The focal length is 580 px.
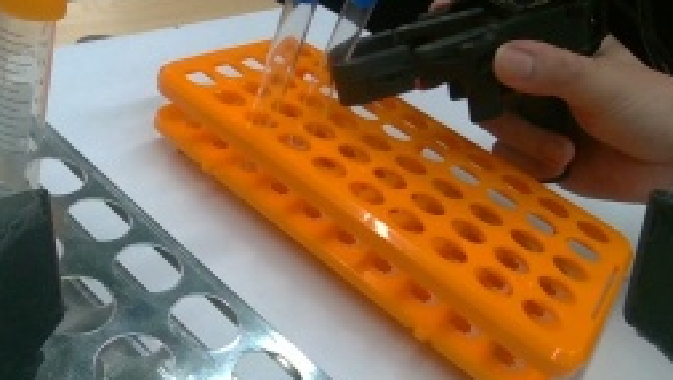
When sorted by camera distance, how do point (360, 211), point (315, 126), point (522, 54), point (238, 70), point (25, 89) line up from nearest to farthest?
point (25, 89), point (360, 211), point (522, 54), point (315, 126), point (238, 70)

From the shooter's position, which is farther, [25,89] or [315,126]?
[315,126]

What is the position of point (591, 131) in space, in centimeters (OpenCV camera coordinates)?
(13.1, -3.0, 31.3)

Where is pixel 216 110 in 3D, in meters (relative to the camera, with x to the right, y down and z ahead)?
(-0.061, -0.040, 0.287)

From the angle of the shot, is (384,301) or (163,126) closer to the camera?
(384,301)

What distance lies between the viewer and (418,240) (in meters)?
0.25

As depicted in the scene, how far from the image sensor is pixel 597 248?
29.7 cm

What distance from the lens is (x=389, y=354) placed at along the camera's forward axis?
26.2 cm

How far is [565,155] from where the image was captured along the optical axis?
328 mm

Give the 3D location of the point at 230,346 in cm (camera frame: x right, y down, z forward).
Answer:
(-2.8, 4.1, 14.7)

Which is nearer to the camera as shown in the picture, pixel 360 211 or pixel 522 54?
pixel 360 211

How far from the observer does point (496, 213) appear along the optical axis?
0.29 m

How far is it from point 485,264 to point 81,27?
37.4 cm

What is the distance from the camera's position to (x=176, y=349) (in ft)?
0.46

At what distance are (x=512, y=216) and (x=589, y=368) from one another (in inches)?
3.41

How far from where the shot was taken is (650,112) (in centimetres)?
30.0

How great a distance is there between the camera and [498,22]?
0.29m

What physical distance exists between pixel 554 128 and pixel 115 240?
0.826 feet

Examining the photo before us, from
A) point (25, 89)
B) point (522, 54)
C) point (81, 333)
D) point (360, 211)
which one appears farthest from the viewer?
point (522, 54)

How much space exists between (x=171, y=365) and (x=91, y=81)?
276mm

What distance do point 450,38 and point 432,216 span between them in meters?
0.10

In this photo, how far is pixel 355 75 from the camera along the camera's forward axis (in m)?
0.30

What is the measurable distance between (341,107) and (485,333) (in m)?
0.14
